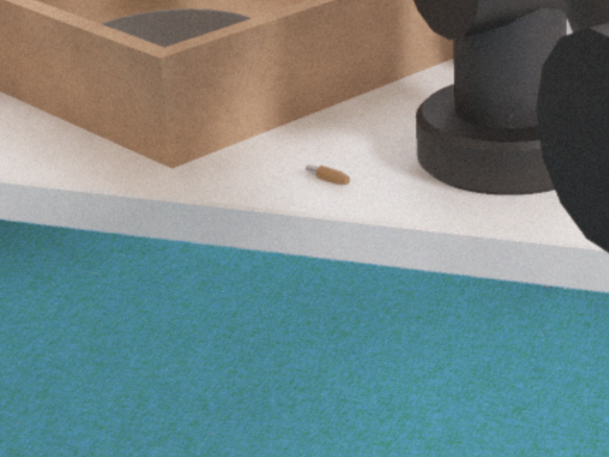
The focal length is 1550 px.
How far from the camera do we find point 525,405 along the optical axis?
6.580 ft

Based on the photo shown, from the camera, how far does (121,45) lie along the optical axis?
0.988 m

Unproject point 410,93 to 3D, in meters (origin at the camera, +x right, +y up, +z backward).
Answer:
(0.075, 0.095, -1.084)

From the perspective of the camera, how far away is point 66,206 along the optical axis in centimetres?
98.4

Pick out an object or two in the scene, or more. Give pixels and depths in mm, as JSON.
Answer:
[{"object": "plug", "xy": [329, 174], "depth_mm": 954}]

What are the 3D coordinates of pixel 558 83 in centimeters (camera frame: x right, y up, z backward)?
(9.9, 5.6, -59.8)

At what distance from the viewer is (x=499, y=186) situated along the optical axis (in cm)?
92.2

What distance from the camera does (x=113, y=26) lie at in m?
1.184

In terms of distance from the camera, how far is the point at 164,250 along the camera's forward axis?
8.099 feet

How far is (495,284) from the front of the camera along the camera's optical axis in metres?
2.300

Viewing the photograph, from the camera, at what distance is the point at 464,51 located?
3.038 ft
